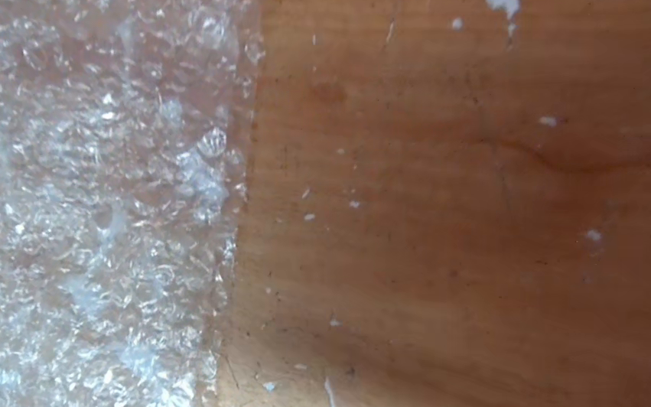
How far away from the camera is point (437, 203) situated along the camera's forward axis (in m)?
0.139

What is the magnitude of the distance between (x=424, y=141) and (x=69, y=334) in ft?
0.405

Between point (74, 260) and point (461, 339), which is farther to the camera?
point (74, 260)

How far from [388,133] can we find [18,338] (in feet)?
0.449

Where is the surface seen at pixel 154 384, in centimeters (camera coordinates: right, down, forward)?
(-5.4, 5.3, 15.1)

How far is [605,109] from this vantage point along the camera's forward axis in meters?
0.134

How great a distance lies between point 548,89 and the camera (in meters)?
0.136

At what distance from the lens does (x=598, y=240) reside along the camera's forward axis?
0.133m

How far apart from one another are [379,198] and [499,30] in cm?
4.5

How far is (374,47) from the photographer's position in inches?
5.67

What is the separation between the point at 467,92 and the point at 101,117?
10.4cm

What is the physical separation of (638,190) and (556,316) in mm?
31

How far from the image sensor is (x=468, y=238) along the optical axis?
5.42 inches

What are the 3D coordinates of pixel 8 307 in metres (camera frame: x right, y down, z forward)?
(-0.111, 0.033, 0.161)

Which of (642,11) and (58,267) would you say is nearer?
(642,11)

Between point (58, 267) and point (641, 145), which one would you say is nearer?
point (641, 145)

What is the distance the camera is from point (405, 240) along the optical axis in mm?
140

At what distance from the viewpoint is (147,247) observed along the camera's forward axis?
152 millimetres

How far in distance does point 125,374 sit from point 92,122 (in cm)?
7.5

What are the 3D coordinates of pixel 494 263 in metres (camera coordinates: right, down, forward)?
(0.041, 0.015, 0.136)

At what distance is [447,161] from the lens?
13.9cm
